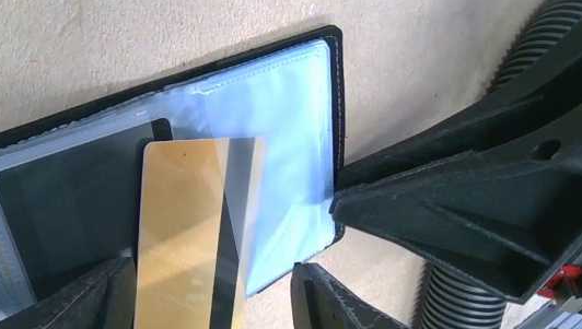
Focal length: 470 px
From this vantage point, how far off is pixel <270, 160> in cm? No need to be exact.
approx. 18cm
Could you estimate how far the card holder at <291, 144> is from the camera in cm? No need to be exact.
approx. 19cm
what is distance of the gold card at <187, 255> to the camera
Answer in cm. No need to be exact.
approx. 16cm
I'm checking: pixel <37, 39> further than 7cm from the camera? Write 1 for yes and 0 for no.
1
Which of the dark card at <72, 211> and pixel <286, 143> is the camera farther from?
pixel <286, 143>
